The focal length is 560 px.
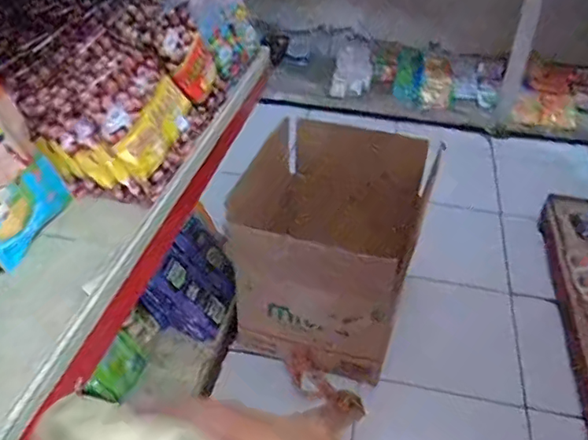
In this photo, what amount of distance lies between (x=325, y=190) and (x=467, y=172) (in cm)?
61.8

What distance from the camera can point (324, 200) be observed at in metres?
1.207

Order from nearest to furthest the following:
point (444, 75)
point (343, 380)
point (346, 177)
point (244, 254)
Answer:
point (244, 254) → point (343, 380) → point (346, 177) → point (444, 75)

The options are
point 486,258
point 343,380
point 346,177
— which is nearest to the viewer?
point 343,380

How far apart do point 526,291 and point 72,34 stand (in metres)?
1.020

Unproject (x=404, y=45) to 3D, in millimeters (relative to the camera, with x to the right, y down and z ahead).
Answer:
(388, -609, 1943)

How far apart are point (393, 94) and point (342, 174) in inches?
29.96

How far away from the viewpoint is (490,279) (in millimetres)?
1334

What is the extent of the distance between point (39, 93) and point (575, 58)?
1644 mm

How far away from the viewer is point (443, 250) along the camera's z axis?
140.4 centimetres

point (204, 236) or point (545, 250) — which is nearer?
point (204, 236)

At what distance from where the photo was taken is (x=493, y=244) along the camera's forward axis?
1.369 metres

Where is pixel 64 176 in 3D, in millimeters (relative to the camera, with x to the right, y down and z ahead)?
(-249, -47, 604)

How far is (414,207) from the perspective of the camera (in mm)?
1157

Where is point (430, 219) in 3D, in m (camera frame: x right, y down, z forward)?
(0.355, -0.001, 1.451)

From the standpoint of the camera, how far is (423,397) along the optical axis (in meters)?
1.009

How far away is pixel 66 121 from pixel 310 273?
0.465 meters

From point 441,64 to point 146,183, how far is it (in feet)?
5.199

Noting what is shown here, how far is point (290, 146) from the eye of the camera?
115.0 cm

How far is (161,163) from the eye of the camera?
2.005 ft

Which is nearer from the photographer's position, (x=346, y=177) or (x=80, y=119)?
(x=80, y=119)

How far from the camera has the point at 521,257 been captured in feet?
4.271

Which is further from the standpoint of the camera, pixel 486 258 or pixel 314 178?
pixel 486 258
